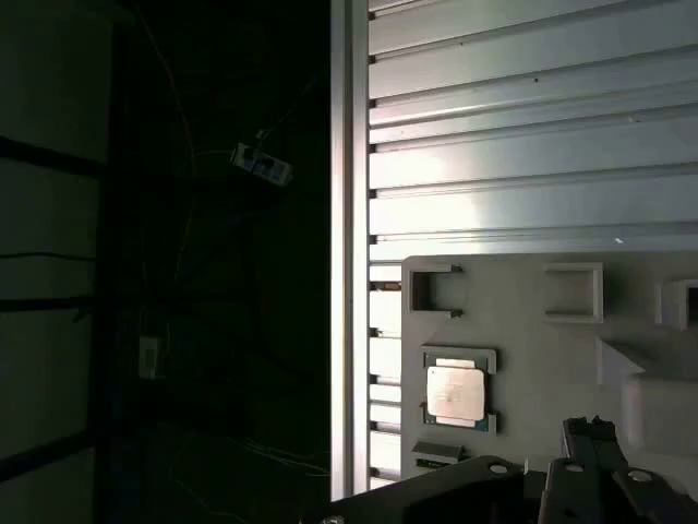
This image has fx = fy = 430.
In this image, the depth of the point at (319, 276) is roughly 1.3m.
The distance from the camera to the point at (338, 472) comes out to 0.4m.
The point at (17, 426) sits 1.3m from the camera.
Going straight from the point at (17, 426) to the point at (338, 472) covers 1.4m.
